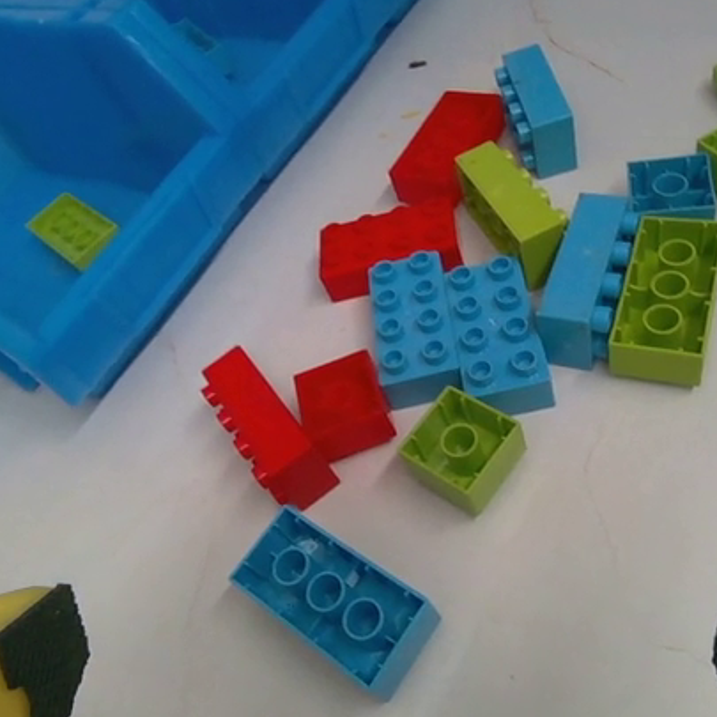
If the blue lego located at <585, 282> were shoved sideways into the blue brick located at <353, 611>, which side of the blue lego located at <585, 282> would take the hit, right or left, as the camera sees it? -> left
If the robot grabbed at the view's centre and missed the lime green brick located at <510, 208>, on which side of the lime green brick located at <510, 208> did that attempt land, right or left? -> left
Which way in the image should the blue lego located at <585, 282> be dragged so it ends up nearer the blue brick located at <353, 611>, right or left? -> left
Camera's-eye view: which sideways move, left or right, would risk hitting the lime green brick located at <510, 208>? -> right
